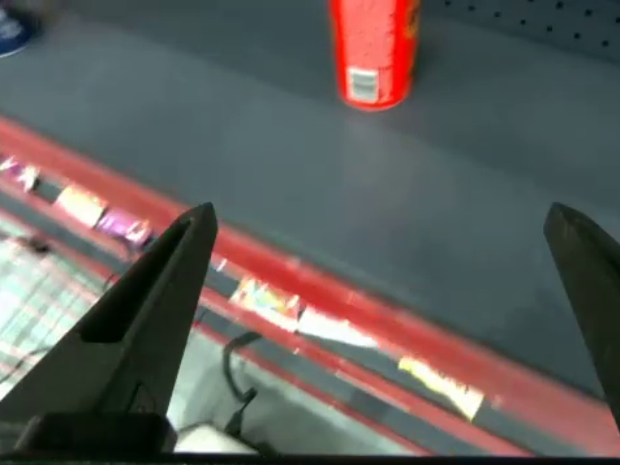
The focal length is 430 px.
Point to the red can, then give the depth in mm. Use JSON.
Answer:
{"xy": [375, 48], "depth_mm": 309}

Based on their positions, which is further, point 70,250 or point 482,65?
point 70,250

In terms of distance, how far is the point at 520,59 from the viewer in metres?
0.38

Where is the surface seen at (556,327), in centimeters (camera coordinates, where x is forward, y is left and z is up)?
(27.2, -16.3, -6.3)

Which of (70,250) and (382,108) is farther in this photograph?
(70,250)

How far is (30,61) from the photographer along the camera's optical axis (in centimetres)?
45.1

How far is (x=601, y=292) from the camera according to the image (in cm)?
9.0

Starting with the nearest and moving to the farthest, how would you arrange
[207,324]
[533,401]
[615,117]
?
[533,401] → [615,117] → [207,324]

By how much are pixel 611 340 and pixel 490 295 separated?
21.1 cm

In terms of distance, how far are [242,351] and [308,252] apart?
2.781 feet

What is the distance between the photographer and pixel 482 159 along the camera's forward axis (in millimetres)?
336

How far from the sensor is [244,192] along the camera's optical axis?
0.35m

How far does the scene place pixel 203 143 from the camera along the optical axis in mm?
375

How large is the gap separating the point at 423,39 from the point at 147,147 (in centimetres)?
27.2

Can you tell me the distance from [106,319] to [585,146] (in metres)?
0.37

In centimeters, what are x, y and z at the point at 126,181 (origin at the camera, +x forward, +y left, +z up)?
(36.7, 14.9, 4.2)

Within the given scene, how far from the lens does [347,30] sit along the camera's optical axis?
29.9 cm

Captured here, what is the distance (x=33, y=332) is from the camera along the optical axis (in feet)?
4.17
